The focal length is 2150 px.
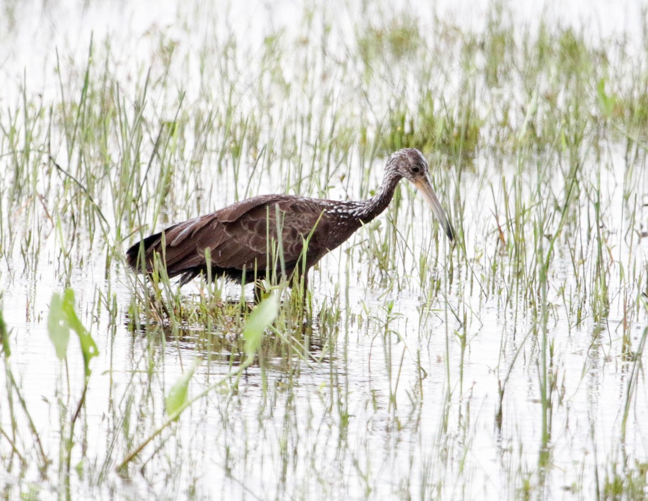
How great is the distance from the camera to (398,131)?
57.3 ft

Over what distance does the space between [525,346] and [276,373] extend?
5.92ft

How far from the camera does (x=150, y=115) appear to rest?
18734mm

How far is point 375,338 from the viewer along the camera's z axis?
11.0 m

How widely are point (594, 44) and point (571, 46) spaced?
4.65 feet

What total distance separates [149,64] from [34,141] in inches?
210

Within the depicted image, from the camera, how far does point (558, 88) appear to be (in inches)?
822

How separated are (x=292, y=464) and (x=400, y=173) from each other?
589 cm

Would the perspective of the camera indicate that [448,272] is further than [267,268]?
Yes

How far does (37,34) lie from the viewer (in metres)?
24.0

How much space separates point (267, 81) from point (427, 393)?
12.2 m

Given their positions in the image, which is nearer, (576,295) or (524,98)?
(576,295)

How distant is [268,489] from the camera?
23.2 ft

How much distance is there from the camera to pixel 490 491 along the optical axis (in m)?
7.26

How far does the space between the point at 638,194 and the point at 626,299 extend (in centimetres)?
511

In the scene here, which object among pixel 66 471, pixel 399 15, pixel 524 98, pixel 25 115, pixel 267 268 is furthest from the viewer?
pixel 399 15

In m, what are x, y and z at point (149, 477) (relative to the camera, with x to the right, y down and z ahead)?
(-0.58, 0.75, 7.08)

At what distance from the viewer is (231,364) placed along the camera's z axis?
823 cm

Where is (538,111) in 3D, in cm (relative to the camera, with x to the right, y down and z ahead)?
(195, -126, 1952)

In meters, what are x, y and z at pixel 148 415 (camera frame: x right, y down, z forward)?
(-0.67, 0.63, 8.23)

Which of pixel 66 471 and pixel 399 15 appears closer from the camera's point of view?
pixel 66 471

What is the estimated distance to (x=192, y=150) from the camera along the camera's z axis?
16.5 m

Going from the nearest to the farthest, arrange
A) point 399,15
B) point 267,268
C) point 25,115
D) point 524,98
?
point 267,268
point 25,115
point 524,98
point 399,15
